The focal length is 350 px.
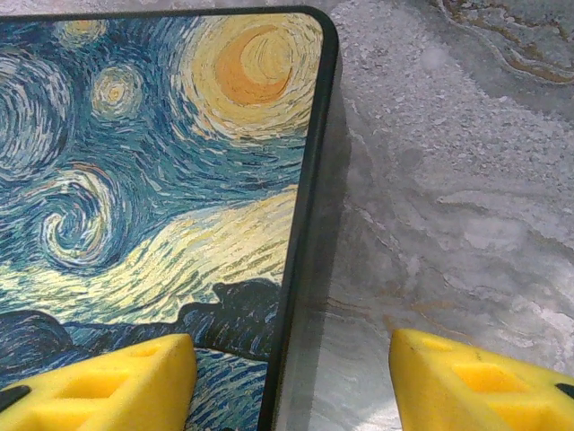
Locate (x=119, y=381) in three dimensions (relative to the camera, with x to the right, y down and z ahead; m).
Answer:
(-0.035, 0.034, 0.071)

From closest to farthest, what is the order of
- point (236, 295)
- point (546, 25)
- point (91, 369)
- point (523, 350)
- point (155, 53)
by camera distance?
point (91, 369) → point (236, 295) → point (155, 53) → point (523, 350) → point (546, 25)

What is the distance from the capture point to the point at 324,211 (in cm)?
17.7

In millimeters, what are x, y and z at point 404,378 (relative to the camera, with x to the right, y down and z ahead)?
(28, 39, 83)

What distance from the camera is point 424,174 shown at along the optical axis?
166 millimetres

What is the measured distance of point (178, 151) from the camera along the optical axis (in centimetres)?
10.7

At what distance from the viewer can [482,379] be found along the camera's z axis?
0.072 meters

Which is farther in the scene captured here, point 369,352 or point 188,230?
point 369,352

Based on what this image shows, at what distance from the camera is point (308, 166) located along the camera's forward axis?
9.7cm

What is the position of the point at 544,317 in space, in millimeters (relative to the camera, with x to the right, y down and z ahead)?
(105, 42, 143)

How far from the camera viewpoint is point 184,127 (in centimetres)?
10.9

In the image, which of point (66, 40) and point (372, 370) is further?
point (372, 370)

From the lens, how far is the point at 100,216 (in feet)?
0.358

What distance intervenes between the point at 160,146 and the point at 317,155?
1.96 inches

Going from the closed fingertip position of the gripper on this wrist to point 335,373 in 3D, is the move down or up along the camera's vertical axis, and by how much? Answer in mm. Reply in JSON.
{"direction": "down", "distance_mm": 38}

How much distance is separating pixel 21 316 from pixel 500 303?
17.8cm

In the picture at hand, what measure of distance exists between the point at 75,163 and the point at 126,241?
0.036 meters

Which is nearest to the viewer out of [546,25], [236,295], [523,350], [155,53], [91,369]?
[91,369]

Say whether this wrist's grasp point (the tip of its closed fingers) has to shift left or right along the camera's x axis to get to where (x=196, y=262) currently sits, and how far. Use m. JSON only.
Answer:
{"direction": "left", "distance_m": 0.026}

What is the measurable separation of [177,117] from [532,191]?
0.490ft

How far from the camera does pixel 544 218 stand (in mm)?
149

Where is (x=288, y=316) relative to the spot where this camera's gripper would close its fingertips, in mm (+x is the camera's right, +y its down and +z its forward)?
(-1, -10, -6)

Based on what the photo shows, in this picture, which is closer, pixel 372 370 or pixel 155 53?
pixel 155 53

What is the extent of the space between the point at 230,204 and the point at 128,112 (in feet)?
0.166

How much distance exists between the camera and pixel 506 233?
152 mm

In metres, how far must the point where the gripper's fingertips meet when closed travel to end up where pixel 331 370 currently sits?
0.080

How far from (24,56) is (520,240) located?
0.701 ft
